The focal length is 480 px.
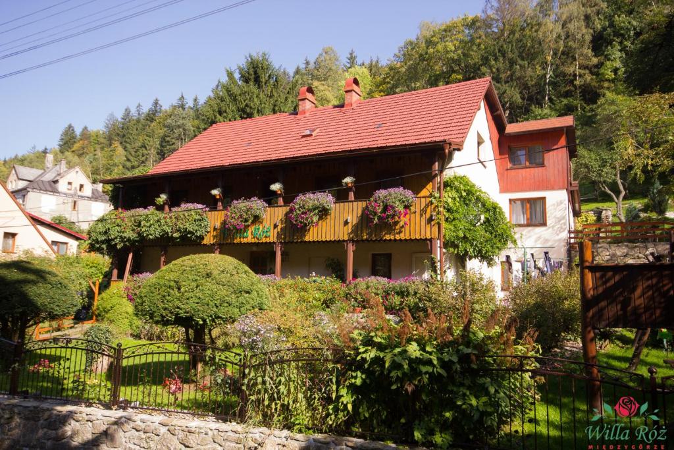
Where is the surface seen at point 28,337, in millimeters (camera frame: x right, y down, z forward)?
(-8917, 3236, 13750)

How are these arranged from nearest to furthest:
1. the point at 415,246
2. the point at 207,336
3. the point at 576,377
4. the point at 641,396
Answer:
the point at 576,377 → the point at 641,396 → the point at 207,336 → the point at 415,246

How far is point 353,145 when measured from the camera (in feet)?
60.7

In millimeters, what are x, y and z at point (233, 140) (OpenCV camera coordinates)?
(-5324, -4389, 24578)

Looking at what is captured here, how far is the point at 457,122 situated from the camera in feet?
58.1

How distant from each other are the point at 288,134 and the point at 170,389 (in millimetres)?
15564

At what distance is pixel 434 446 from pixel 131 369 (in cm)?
784

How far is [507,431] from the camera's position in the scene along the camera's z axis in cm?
635

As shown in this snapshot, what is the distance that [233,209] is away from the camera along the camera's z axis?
62.8 ft

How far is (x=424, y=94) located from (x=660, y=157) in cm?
952

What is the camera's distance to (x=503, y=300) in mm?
12719

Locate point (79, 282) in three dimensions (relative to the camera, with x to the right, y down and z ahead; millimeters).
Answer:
(-10762, 2419, 19859)

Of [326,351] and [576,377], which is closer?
[576,377]

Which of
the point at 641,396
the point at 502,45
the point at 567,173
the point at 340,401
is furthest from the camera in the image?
the point at 502,45

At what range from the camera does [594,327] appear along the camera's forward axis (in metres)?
6.85

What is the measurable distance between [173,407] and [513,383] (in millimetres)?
5273

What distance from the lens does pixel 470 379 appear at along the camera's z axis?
575cm

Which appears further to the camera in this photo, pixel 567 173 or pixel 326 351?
pixel 567 173

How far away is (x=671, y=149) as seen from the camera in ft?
53.0

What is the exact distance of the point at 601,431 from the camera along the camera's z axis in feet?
19.7

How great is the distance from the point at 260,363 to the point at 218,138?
66.9ft

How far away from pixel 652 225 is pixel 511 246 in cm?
908

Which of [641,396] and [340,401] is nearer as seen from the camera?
[340,401]
